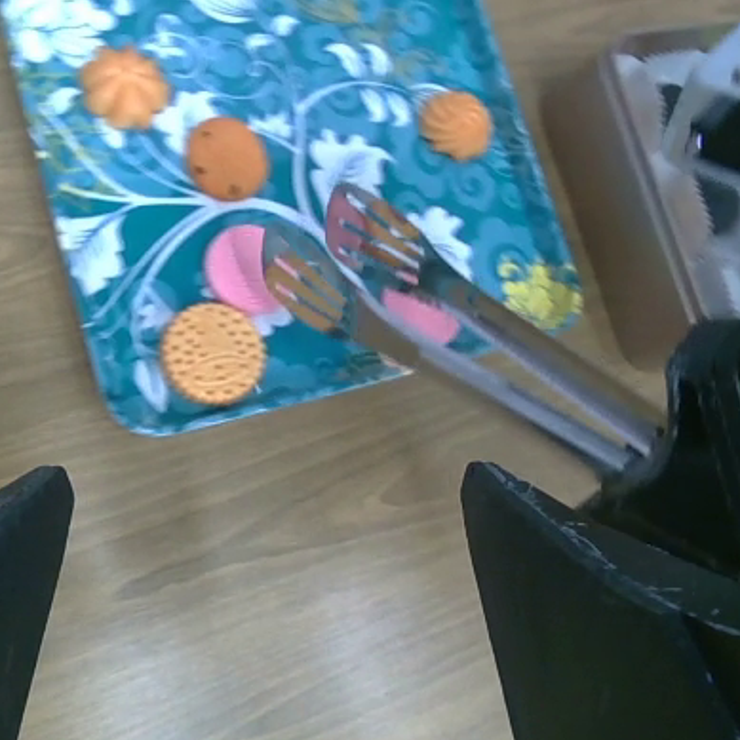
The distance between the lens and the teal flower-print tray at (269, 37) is 15 inches.
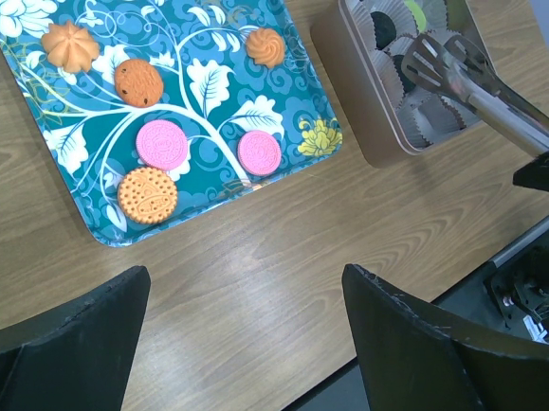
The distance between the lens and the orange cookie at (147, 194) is 12 inches.
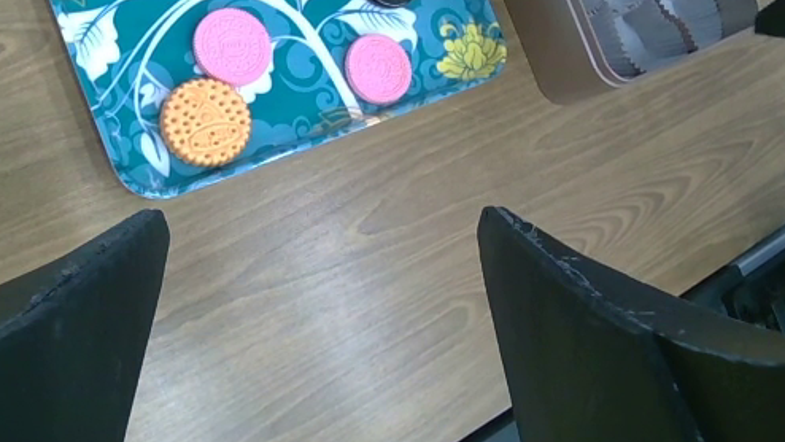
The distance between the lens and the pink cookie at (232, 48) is 14 inches.
